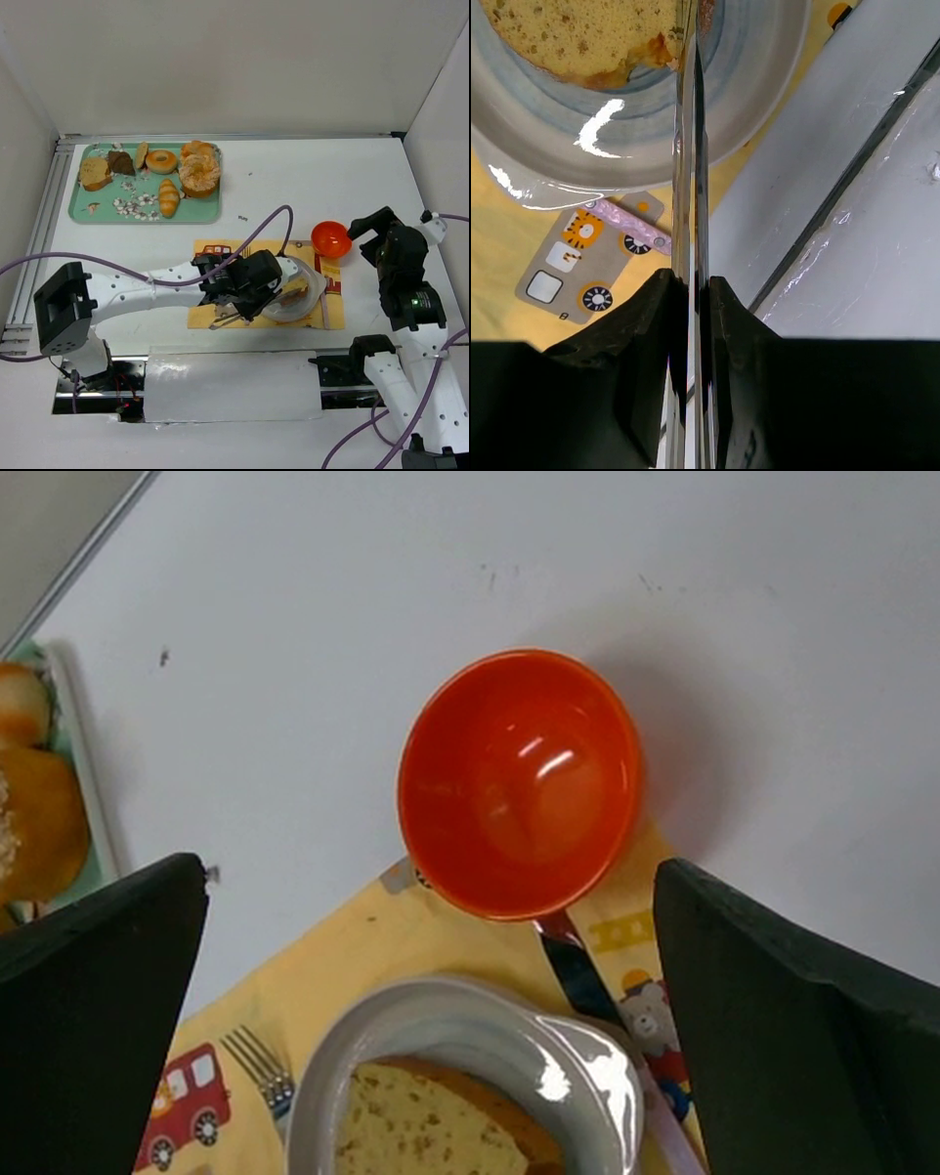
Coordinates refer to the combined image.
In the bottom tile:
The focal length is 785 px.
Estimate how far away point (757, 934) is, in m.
0.100
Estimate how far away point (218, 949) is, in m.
0.476
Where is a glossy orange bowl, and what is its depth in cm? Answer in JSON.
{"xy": [520, 782], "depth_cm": 34.5}
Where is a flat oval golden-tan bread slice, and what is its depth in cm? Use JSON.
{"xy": [429, 1171], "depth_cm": 33.4}
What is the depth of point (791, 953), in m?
0.093
